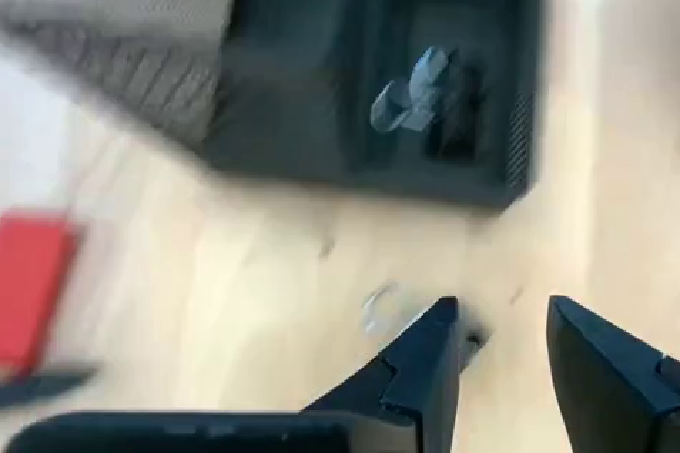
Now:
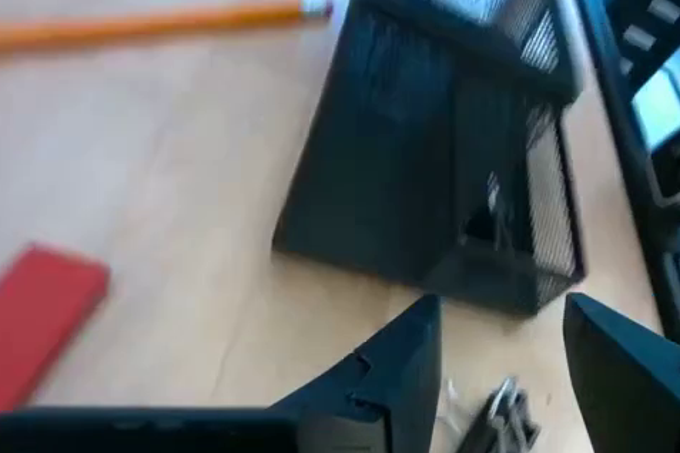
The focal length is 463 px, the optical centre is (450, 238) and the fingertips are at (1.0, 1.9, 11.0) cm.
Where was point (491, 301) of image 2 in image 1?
[451, 199]
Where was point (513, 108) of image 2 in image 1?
out of view
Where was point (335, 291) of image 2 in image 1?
[281, 208]
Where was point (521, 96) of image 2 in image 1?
out of view
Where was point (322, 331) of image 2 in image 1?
[273, 254]
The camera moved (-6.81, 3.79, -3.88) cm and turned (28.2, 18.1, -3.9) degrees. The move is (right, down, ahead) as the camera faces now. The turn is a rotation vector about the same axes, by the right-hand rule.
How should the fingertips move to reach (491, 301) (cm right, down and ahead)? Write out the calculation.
In image 1: (451, 199)
Lens distortion: small
With the camera's turn undone = (451, 199) rotated by (-28.2, -18.1, 3.9) degrees = (284, 439)
Shift in x = 284 - 491 = -207 px
Pixels from centre = 284 - 450 = -166 px
Depth = (focal length * move right - pixels from centre * move ahead) / shift = (463 * (-6.81) - (-166) * (-3.88)) / (-207) = (-3153.03 - 644.08) / (-207) = -3797.11 / (-207) = 18.3 cm
Right of the camera = (x - centre x) * depth / focal length = (491 - 450) * 18.3 / 463 = 1.6 cm
Down from the camera = (y - centre y) * depth / focal length = (301 - 238) * 18.3 / 463 = 2.5 cm
From the fingertips = (right, down, depth) - fingertips = (1.6, 2.5, 18.3) - (1.0, 1.9, 11.0) = (0.6, 0.6, 7.3) cm
Between the fingers? no
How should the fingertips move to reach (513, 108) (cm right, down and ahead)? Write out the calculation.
In image 1: out of view, so can't triangulate
Depth ~ 23.3 cm
Right of the camera = (x - centre x) * depth / focal length = (513 - 450) * 23.3 / 463 = 3.2 cm
Down from the camera = (y - centre y) * depth / focal length = (108 - 238) * 23.3 / 463 = -6.5 cm
From the fingertips = (right, down, depth) - fingertips = (3.2, -6.5, 23.3) - (1.0, 1.9, 11.0) = (2.2, -8.4, 12.3) cm
Between the fingers? no
